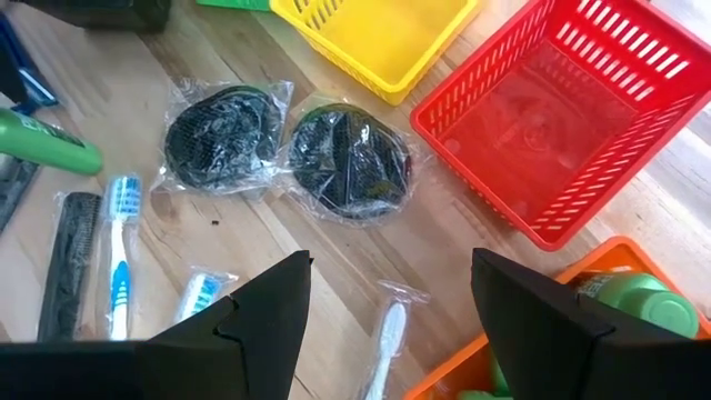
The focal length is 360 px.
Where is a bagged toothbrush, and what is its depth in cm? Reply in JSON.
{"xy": [403, 296], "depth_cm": 25.2}
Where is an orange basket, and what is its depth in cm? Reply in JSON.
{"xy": [623, 250], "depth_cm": 19.4}
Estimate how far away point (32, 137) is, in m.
0.24
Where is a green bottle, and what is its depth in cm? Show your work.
Position in the image: (33, 140)
Opposite edges: (43, 164), (54, 128)
Size in the image = √((54 − 43)² + (164 − 128)²) = 38 px
Actual size ≈ 2.7 cm
Distance = focal length × actual size ÷ size in the image = 360 × 2.7 ÷ 38 = 25.6 cm
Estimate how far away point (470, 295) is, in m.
0.25
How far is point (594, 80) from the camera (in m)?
0.26
